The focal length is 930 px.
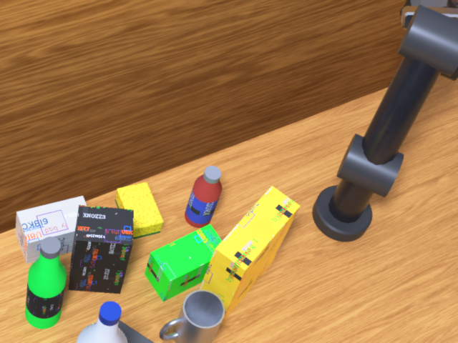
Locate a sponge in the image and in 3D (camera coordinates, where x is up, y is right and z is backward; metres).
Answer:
[142,208], at (-0.067, -0.158, -1.702)

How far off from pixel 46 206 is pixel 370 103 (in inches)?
30.44

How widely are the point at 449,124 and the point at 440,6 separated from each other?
10.19 inches

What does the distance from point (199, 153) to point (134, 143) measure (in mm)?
288

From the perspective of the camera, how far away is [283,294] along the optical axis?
1708 millimetres

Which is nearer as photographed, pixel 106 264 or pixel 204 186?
pixel 106 264

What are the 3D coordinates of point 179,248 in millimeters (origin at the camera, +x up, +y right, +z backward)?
(-134, -87, -1623)

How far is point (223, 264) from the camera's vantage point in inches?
59.24

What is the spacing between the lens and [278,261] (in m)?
1.746

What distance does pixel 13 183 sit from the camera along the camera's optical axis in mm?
2202

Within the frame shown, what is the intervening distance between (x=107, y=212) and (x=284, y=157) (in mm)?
491

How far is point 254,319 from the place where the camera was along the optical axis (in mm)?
1665

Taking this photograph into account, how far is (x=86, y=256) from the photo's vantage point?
60.06 inches

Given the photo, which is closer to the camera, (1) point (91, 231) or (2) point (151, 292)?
(1) point (91, 231)

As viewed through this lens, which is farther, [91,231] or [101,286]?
[101,286]

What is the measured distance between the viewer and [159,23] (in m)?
2.006

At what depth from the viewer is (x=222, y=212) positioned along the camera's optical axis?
1782 millimetres

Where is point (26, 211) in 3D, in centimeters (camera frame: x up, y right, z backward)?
(-6.9, -34.9, -160.9)
